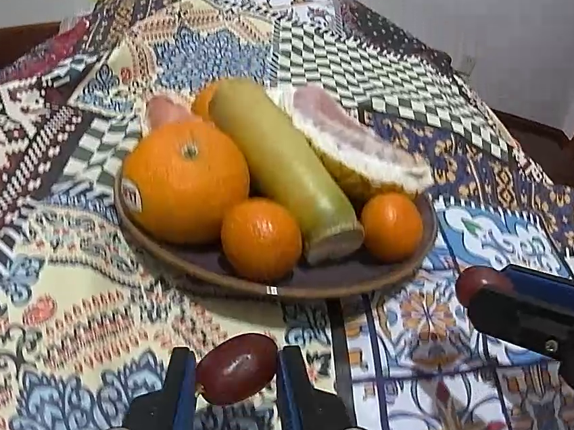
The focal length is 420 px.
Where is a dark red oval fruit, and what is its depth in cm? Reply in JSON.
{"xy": [236, 368], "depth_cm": 11.6}
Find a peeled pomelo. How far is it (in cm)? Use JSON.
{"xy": [357, 151], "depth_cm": 21.0}
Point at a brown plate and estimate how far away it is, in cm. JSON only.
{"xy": [272, 281], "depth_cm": 18.6}
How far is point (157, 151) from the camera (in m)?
0.18
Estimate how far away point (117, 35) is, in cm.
43.8
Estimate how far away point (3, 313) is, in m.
0.16
